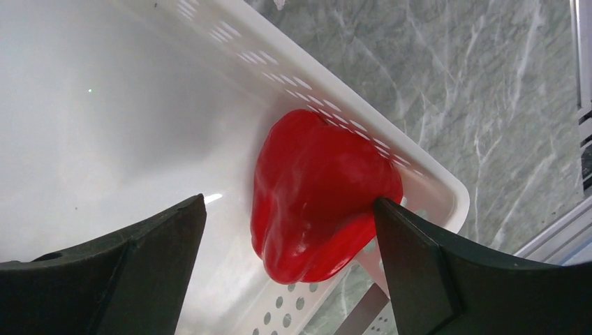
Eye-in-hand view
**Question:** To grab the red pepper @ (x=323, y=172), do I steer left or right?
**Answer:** right

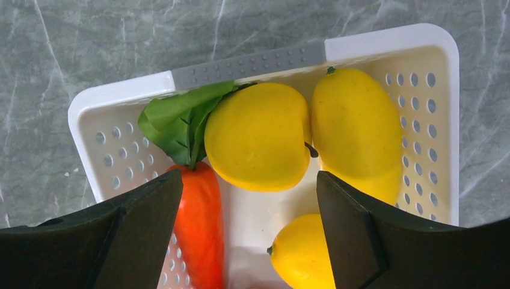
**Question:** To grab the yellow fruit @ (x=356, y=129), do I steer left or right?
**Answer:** right

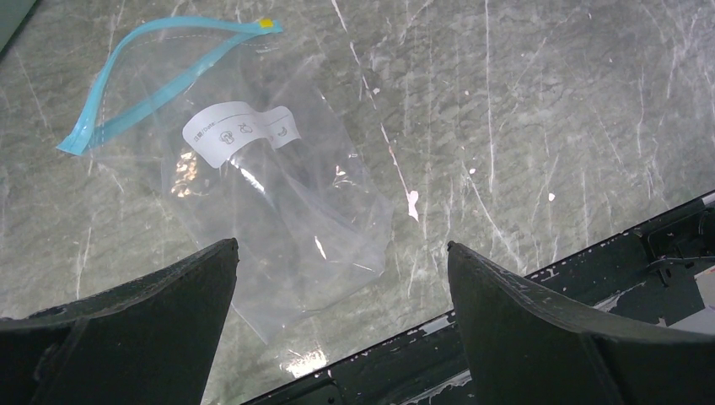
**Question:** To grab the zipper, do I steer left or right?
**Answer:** left

